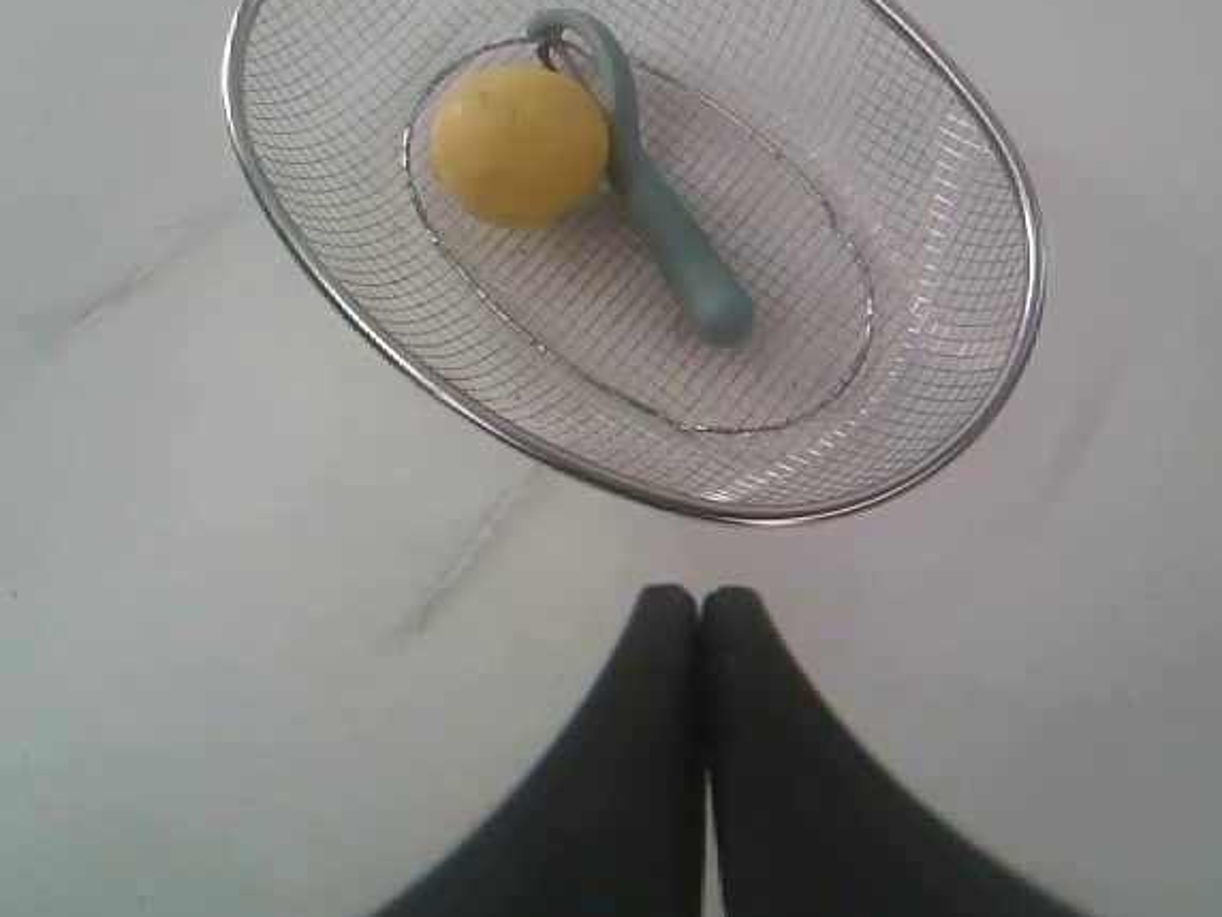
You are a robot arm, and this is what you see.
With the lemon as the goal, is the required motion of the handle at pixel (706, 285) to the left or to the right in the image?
left
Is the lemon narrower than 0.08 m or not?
yes
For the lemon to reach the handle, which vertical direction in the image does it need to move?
down
